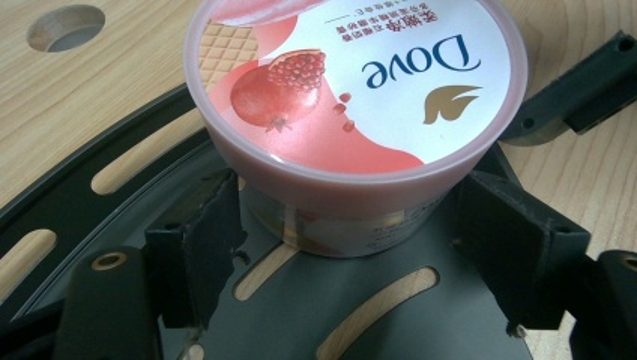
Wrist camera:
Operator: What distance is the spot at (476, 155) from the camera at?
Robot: I'd say 7.9 cm.
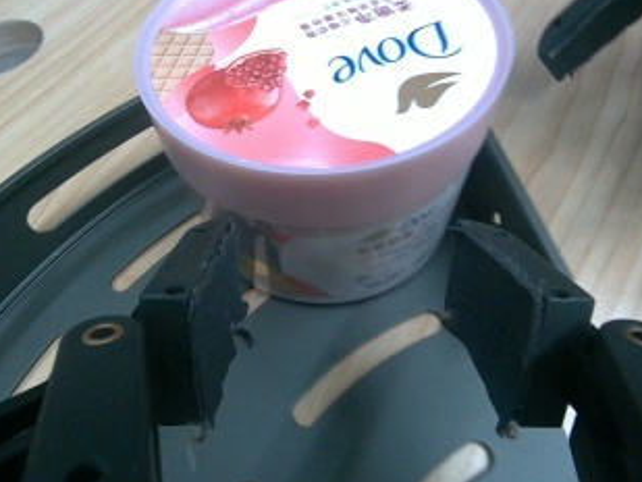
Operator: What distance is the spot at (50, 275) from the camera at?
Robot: I'd say 16.1 cm.
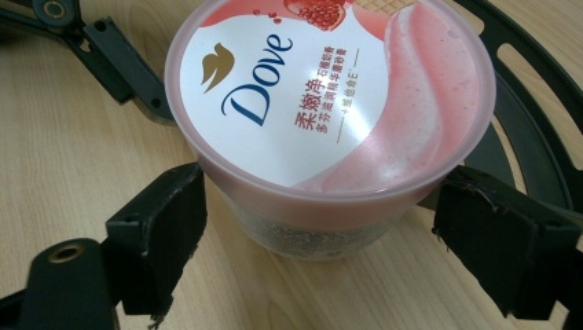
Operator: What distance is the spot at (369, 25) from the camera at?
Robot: I'd say 8.4 cm.
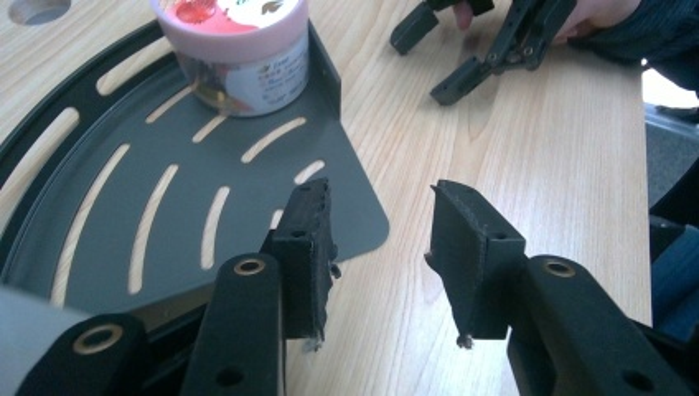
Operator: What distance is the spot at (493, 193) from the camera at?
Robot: I'd say 24.3 cm.
